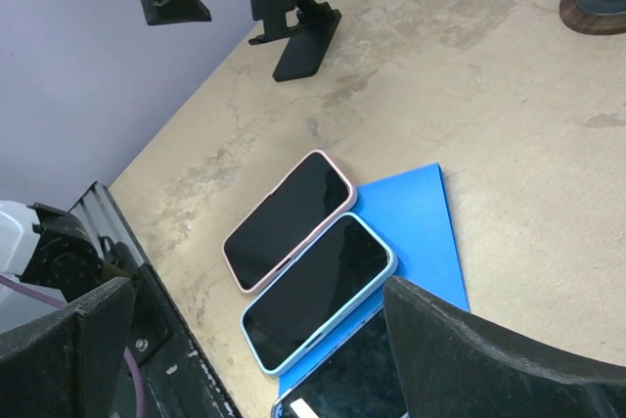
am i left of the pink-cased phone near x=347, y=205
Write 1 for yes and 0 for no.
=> 1
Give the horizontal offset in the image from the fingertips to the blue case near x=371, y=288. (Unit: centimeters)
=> right 8.9 centimetres
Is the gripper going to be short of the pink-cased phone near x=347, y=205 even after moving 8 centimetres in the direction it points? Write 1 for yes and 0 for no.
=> 1
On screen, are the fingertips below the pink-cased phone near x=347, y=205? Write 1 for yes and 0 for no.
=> 1
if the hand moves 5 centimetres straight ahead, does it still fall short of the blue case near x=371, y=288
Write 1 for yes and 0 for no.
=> 1
